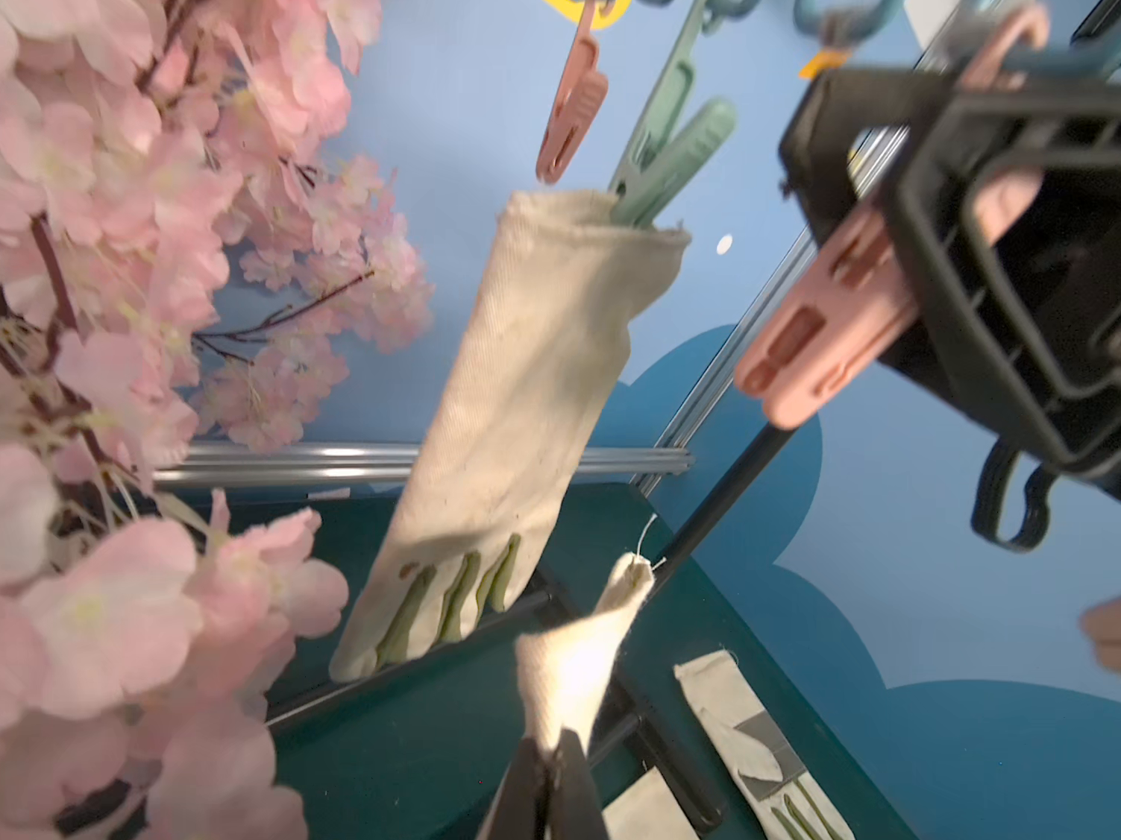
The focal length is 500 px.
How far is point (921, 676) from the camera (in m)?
0.662
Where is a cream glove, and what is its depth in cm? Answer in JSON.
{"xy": [576, 273], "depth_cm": 14.9}
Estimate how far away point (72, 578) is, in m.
0.095
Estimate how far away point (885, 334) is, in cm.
10.1
